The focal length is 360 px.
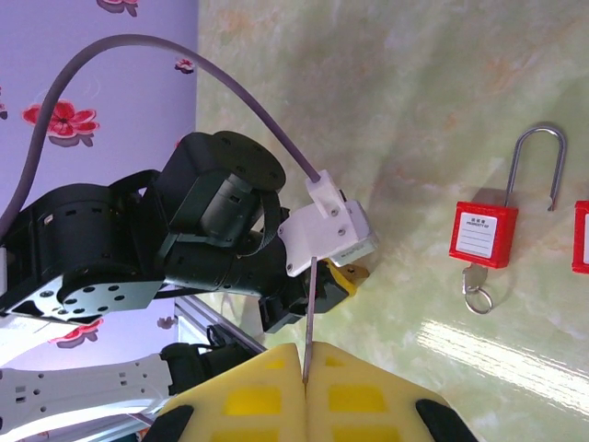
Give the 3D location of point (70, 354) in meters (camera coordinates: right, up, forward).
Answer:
(-0.463, -0.272, 0.724)

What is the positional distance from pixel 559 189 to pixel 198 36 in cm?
68.1

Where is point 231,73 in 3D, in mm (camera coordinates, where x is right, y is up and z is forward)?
(-110, 249, 599)

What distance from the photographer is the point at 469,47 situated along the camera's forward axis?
28.7 cm

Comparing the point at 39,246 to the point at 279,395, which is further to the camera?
the point at 39,246

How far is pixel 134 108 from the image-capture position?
740mm

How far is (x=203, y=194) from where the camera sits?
0.211 meters

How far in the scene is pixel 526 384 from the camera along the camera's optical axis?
26.2 cm

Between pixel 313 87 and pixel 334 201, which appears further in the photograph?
pixel 313 87

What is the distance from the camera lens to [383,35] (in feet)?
1.159

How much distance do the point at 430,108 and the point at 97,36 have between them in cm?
67.2

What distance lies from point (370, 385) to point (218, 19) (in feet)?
2.288

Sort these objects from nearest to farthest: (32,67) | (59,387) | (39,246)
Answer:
(39,246)
(59,387)
(32,67)

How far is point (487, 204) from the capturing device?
10.39 inches

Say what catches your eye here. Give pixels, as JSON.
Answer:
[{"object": "key", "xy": [311, 308]}]

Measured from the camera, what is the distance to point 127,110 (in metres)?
0.732

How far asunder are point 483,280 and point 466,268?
0.018 metres

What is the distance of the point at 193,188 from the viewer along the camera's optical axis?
0.670 ft
